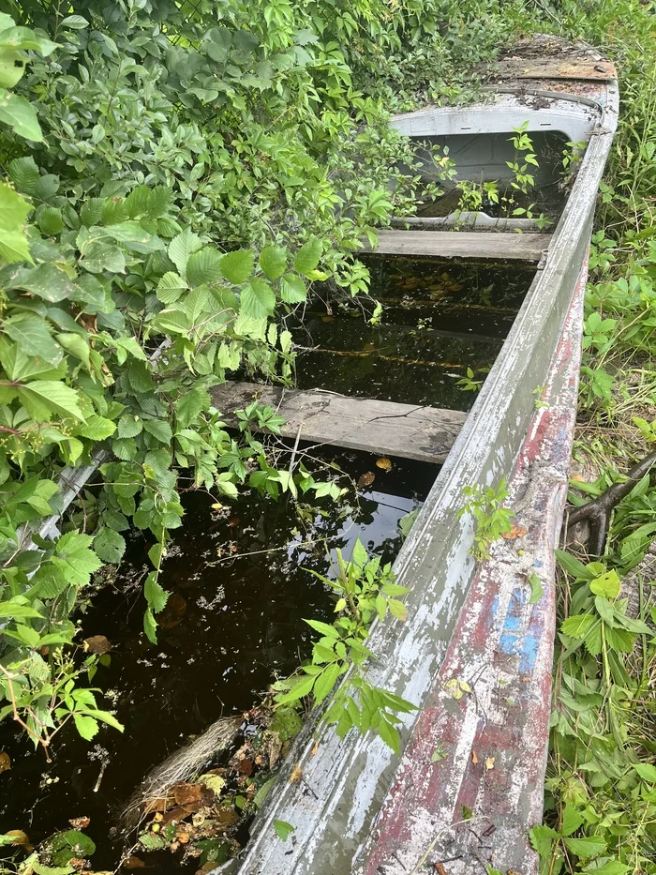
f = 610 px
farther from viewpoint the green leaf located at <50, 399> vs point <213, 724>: point <213, 724>
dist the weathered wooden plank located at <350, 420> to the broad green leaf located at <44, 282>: 124.2 centimetres
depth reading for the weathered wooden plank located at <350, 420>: 205.3 centimetres
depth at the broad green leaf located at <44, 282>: 93.6 centimetres
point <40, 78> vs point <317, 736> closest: point <317, 736>
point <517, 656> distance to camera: 118.2 centimetres
